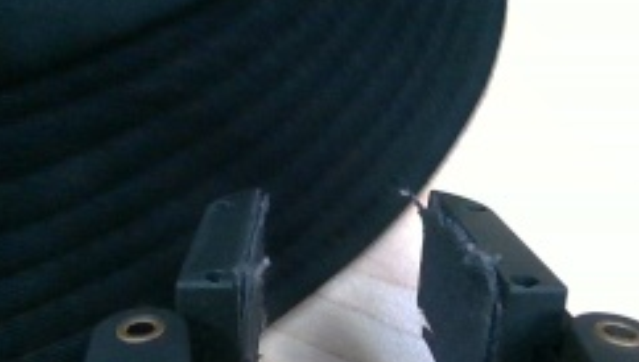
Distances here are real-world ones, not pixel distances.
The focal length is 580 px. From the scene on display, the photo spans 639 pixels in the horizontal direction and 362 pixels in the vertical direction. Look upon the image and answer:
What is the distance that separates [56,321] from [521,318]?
10.3cm

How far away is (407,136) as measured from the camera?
16.6cm

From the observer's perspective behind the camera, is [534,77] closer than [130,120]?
No

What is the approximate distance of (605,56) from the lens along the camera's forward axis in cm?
19.5

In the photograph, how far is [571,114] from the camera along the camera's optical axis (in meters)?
0.18

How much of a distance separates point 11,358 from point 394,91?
4.79 inches

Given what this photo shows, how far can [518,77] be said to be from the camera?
0.19m

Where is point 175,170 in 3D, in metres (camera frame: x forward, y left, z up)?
(0.143, 0.036, 0.003)

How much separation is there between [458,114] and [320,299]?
0.233ft

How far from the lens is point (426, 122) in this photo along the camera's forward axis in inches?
6.67

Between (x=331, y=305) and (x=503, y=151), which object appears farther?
(x=503, y=151)

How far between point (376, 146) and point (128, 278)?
0.07 m

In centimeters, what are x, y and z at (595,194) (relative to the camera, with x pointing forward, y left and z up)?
(16.6, -7.8, -0.4)

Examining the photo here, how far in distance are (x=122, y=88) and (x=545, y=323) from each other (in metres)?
0.11

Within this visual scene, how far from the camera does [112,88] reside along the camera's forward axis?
139 millimetres

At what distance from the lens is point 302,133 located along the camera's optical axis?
0.16 meters

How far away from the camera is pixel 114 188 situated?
0.450ft

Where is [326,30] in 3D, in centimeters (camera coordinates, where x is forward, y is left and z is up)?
(16.7, -0.2, 4.3)

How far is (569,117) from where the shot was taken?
0.590ft

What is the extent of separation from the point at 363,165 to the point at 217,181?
0.131ft

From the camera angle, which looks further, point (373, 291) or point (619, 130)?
point (619, 130)
